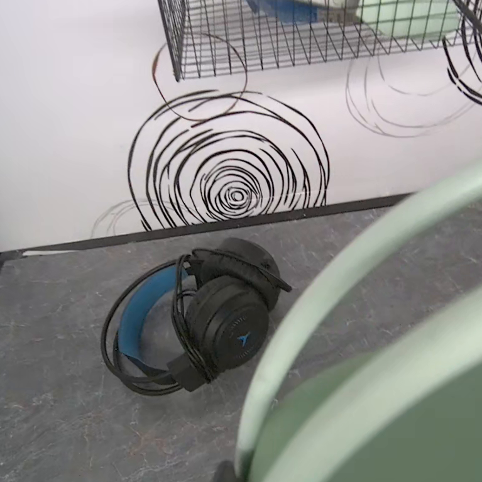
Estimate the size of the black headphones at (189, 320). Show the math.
Actual span ≈ 24.4 cm
Opposite edges: (107, 367), (278, 270)
Apparent span = √((278 − 107)² + (367 − 270)²) = 197 px
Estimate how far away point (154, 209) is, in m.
0.69
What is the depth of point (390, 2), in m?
0.32
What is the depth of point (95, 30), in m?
0.51
